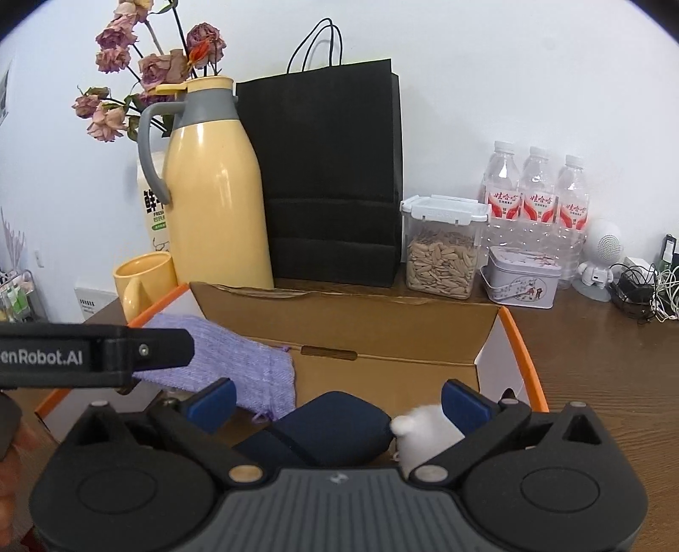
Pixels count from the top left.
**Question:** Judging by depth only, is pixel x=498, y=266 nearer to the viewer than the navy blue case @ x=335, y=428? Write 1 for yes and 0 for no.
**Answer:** 0

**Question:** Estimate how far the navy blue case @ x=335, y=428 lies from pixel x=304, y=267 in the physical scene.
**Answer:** 33.2 centimetres

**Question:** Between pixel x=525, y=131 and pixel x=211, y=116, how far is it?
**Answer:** 47.2 centimetres

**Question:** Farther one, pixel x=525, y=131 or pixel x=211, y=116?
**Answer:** Pixel x=525, y=131

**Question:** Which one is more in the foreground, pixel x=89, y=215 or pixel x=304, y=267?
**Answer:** Pixel x=304, y=267

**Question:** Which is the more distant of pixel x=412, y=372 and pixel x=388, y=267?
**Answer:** Pixel x=388, y=267

